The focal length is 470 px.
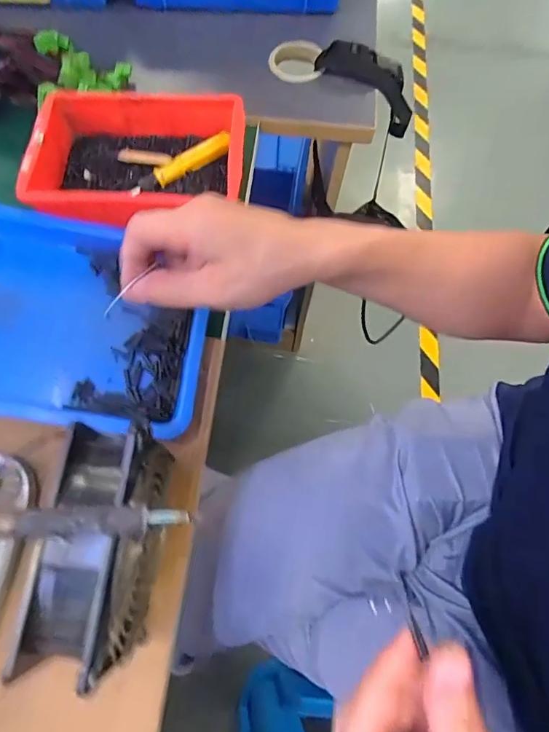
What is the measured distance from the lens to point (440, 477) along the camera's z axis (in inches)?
18.04

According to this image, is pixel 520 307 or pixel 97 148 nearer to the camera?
pixel 520 307

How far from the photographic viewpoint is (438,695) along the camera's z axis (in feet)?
0.75

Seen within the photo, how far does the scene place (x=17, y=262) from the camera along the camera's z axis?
0.38 metres

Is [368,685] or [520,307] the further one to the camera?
[520,307]

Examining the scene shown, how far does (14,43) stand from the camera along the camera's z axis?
41.9 cm

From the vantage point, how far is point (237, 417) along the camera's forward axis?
3.777ft

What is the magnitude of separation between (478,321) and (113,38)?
58.2cm

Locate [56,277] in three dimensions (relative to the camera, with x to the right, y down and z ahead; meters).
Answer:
(-0.195, -0.082, 0.393)

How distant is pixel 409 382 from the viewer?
118.3 centimetres

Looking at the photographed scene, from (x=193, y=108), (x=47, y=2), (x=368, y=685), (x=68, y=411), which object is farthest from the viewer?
(x=47, y=2)

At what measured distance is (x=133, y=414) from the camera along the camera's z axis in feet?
1.20

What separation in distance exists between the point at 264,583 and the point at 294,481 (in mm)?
85

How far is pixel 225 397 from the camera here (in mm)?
1145

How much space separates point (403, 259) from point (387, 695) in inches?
9.56

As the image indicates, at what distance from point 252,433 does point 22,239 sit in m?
0.84

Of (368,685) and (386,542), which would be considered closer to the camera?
(368,685)

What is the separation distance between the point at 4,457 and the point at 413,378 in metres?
0.98

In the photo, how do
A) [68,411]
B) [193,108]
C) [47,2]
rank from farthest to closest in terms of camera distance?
[47,2], [193,108], [68,411]

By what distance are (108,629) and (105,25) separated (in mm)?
660

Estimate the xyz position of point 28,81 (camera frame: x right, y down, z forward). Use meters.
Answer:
(-0.268, -0.309, 0.442)

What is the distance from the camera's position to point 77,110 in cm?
42.0

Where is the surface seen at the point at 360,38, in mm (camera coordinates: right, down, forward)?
(117, -457, 586)
